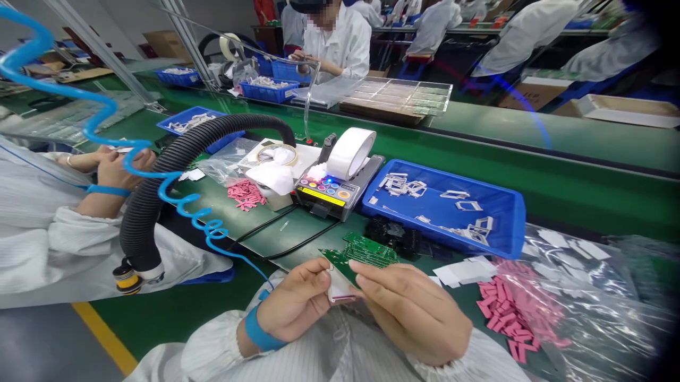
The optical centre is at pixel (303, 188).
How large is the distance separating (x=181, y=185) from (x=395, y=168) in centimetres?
57.8

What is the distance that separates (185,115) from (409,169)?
2.522 feet

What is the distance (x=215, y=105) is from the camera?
3.281ft

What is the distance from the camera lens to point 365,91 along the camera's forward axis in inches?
28.45

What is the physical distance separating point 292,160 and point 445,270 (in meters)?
0.385

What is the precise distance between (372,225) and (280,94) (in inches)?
31.81

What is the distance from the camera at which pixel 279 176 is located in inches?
11.65

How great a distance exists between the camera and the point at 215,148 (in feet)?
1.753

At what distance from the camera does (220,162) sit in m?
0.414

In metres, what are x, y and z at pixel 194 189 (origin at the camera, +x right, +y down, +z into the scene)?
(-0.306, 0.005, 0.467)

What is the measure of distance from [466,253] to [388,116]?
0.607 meters

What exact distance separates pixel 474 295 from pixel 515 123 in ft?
2.618

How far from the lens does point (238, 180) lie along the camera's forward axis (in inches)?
17.28

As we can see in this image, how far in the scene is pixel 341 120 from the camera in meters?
0.750

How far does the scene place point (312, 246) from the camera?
1.098ft

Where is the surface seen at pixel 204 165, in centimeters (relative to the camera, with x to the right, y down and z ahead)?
(-29.1, -9.0, 48.6)

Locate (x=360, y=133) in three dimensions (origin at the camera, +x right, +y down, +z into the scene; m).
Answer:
(0.075, -0.095, 0.217)

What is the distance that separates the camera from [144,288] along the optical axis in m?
0.513
